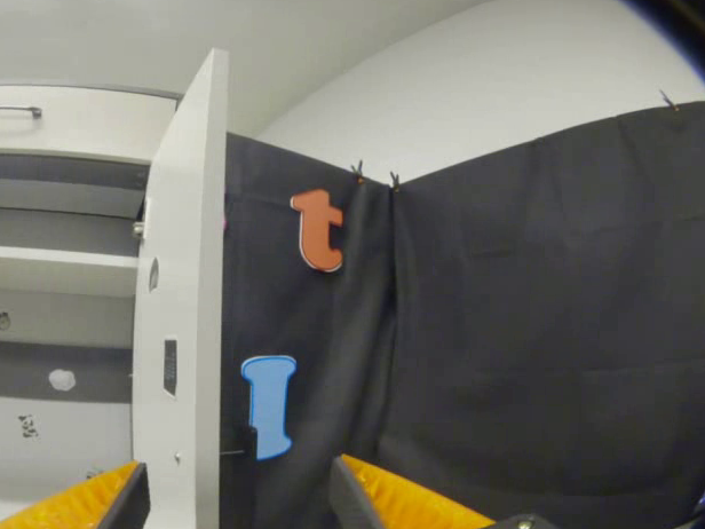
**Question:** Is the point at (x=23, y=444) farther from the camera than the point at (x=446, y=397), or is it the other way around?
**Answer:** The point at (x=446, y=397), by depth.

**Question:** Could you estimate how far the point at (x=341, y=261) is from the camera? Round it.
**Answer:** 113 centimeters.

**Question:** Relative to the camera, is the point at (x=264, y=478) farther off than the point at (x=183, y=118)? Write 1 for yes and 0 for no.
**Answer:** 1

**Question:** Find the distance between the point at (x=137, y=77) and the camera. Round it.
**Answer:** About 150 centimeters.

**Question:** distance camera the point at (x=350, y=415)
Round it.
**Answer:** Looks like 100 centimeters.

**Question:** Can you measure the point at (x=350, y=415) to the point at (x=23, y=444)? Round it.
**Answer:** It's about 87 centimeters.

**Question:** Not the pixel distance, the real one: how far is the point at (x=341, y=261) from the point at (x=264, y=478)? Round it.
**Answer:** Approximately 75 centimeters.

